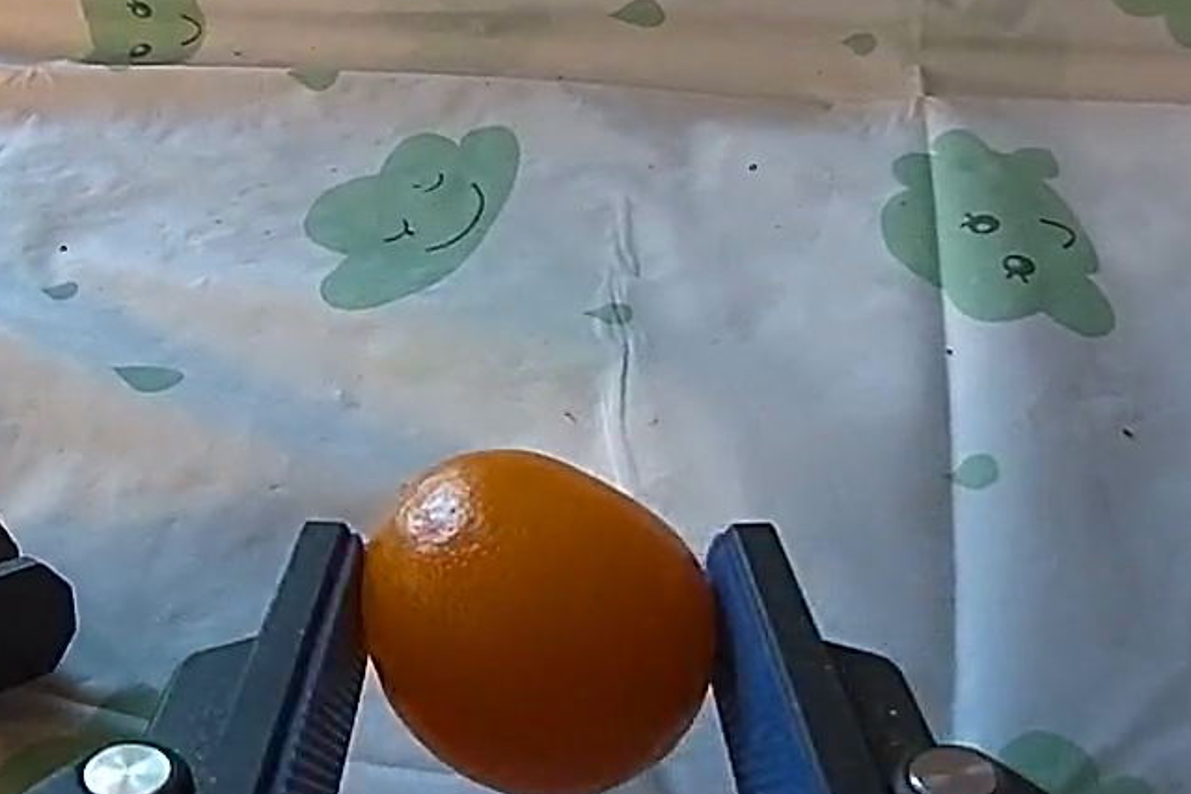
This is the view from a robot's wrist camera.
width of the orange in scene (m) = 0.037
